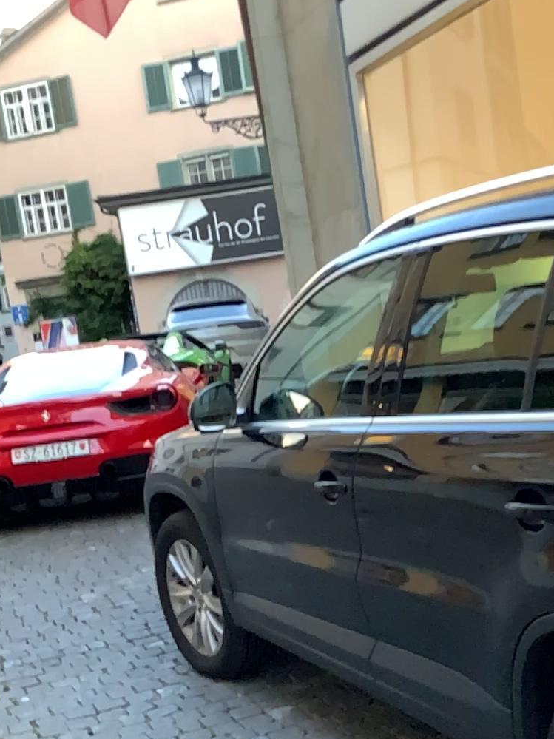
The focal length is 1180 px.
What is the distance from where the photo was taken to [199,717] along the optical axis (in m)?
4.08

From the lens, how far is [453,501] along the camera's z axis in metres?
2.65

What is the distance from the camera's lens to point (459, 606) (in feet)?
8.78

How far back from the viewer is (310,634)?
3512 millimetres

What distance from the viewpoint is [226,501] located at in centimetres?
389

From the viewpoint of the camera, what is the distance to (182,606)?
450 centimetres

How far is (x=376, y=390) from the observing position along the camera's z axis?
3.07 metres

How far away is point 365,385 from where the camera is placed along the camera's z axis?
3.10 m
